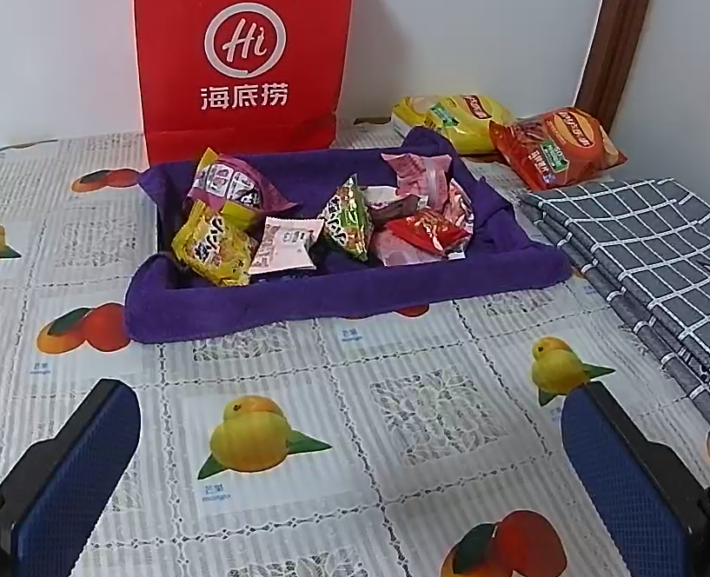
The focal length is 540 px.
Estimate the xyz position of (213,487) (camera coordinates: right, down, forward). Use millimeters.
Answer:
(-86, 124, 306)

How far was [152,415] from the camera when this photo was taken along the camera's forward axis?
0.341m

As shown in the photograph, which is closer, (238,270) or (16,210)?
(238,270)

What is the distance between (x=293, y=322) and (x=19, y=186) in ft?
1.253

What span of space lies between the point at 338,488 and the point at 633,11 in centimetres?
80.3

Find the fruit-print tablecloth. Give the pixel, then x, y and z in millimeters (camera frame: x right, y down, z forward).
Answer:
[308, 502], at (-28, 131, 307)

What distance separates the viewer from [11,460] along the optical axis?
0.292m

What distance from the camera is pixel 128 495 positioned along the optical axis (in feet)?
0.953

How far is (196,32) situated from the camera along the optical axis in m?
0.473

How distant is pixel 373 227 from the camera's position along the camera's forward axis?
0.491m

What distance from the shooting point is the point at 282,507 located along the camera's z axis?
0.993 feet

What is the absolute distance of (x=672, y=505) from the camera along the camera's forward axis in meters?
0.070

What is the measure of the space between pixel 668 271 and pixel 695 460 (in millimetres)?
211

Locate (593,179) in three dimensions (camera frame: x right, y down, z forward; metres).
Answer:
(0.332, -0.145, 0.676)

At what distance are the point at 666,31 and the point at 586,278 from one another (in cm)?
47.5

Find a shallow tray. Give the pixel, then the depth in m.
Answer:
(343, 285), 0.417 m

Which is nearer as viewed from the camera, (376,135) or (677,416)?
(677,416)

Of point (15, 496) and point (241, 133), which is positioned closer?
point (15, 496)

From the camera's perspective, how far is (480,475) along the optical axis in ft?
1.083
